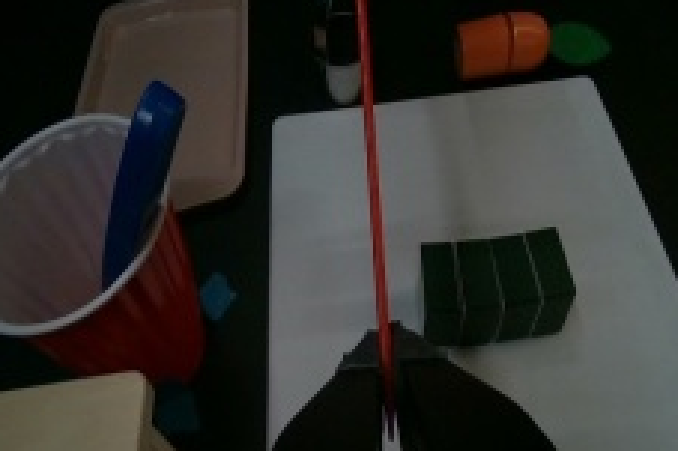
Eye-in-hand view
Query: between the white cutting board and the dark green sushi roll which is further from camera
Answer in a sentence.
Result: Between the white cutting board and the dark green sushi roll, the greater distance from the camera belongs to the white cutting board.
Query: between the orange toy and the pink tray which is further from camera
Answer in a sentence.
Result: Between the orange toy and the pink tray, the greater distance from the camera belongs to the pink tray.
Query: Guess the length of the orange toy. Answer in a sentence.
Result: Taking its longest dimension, the orange toy measures about 7.6 cm.
